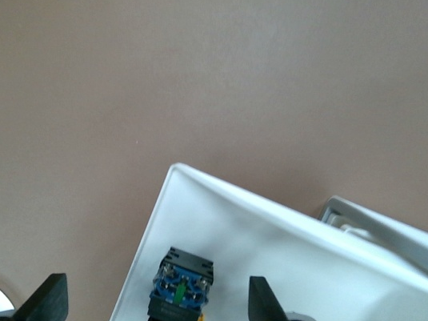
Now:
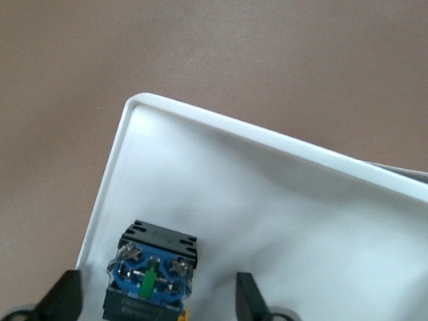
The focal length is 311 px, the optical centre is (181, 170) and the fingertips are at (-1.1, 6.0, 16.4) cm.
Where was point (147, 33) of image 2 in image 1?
[180, 84]
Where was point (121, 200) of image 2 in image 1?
[161, 233]
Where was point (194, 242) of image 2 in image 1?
[211, 265]
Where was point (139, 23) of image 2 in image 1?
[174, 76]
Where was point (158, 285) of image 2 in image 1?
[186, 295]
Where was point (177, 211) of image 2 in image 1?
[200, 243]
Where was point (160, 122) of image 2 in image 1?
[192, 183]
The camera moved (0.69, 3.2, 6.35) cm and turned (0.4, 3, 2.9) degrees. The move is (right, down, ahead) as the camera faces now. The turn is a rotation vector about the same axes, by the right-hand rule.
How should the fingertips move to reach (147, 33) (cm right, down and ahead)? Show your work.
Same point in image 1: (180, 84)
Lens distortion: small
Corrected for the turn = (180, 84) rotated by (-0.4, -3, -2.9) degrees = (159, 87)
Disparity in y = 87 - 33 = 54 px
Pixels from centre = 87 - 170 = -83 px
Depth = (focal length · move down - pixels from centre · move ahead) / disparity = (311 · 3.2 - (-83) · 6.35) / 54 = (995.2 - (-527.05)) / 54 = 1522.25 / 54 = 28.2 cm
Right of the camera = (x - centre x) · depth / focal length = (147 - 181) · 28.2 / 311 = -3.1 cm
Down from the camera = (y - centre y) · depth / focal length = (33 - 170) · 28.2 / 311 = -12.4 cm
From the fingertips = (right, down, depth) - fingertips = (-3.1, -12.4, 28.2) - (-1.1, 6.0, 16.4) = (-2.0, -18.4, 11.8) cm
Between the fingers? no
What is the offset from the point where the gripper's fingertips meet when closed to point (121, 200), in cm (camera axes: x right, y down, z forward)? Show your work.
Same point in image 1: (161, 233)
Lens distortion: small
Corrected for the turn = (161, 233) rotated by (-0.4, -3, -2.9) degrees = (148, 237)
Disparity in y = 237 - 200 = 37 px
Pixels from centre = 237 - 170 = 67 px
Depth = (focal length · move down - pixels from centre · move ahead) / disparity = (311 · 3.2 - 67 · 6.35) / 37 = (995.2 - 425.45) / 37 = 569.75 / 37 = 15.4 cm
Right of the camera = (x - centre x) · depth / focal length = (121 - 181) · 15.4 / 311 = -3.0 cm
Down from the camera = (y - centre y) · depth / focal length = (200 - 170) · 15.4 / 311 = 1.5 cm
From the fingertips = (right, down, depth) - fingertips = (-3.0, 1.5, 15.4) - (-1.1, 6.0, 16.4) = (-1.9, -4.5, -1.0) cm
Between the fingers? no
